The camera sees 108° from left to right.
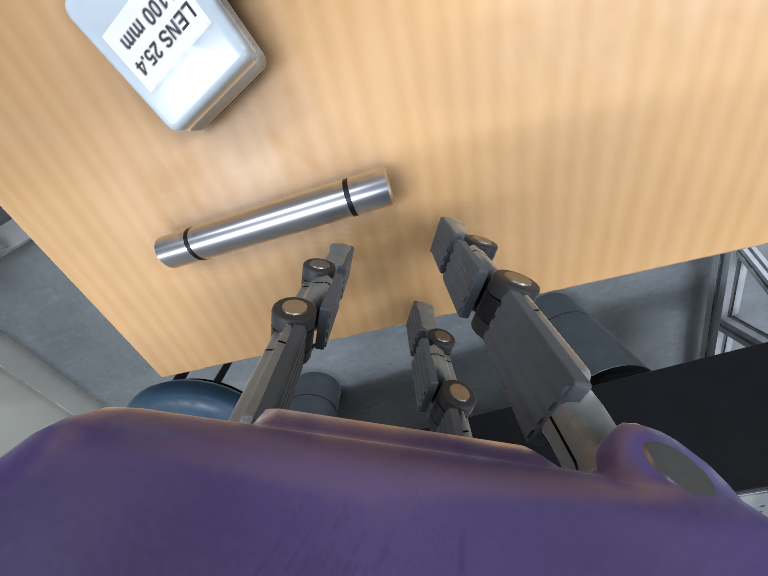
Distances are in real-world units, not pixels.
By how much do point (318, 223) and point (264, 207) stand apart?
3.0 cm

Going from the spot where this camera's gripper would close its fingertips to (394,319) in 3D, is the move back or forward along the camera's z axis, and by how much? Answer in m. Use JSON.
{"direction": "forward", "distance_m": 0.057}

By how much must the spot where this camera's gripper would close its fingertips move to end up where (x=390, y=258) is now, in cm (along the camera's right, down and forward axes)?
(0.3, -1.8, 3.3)

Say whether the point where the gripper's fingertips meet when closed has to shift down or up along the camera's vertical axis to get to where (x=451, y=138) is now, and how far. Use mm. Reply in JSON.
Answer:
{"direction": "up", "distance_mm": 77}

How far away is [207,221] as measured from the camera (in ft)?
0.56

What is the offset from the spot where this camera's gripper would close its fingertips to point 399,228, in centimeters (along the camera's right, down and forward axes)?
(0.8, -3.5, 2.3)

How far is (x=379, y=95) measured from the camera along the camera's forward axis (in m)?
0.14

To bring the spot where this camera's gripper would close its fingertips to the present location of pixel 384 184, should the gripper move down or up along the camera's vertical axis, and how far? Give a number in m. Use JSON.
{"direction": "up", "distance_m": 0.051}

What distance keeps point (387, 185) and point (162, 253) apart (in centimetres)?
13.4

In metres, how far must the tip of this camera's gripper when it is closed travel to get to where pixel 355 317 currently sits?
0.07

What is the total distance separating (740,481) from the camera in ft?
1.69

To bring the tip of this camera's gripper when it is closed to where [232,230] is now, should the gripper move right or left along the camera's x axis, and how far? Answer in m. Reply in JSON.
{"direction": "left", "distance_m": 0.084}

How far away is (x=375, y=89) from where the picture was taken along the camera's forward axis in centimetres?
13.6

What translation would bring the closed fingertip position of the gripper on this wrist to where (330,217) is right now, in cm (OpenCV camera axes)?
(-3.0, -3.7, 0.2)

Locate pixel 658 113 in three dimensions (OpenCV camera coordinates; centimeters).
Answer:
(13.7, -8.7, 13.9)

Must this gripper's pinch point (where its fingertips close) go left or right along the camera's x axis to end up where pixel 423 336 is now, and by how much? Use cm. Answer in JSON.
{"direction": "right", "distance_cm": 2.0}

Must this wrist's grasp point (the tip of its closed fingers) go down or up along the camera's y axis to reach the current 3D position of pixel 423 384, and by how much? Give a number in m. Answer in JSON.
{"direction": "down", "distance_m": 0.044}

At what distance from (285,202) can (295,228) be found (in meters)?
0.01

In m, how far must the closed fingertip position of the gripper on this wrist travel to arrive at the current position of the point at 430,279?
0.05

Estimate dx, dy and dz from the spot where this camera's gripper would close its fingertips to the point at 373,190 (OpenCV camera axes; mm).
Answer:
(-7, -48, -6)
